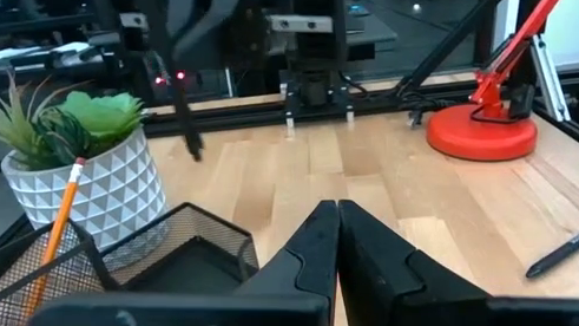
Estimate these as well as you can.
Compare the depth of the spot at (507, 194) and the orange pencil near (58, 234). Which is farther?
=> the spot at (507, 194)
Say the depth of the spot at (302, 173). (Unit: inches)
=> 20.9 inches
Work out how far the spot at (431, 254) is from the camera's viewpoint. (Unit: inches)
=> 14.2 inches
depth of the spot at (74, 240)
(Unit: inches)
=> 12.5 inches
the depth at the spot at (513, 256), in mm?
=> 345 millimeters
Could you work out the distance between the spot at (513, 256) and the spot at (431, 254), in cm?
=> 7.3 centimeters
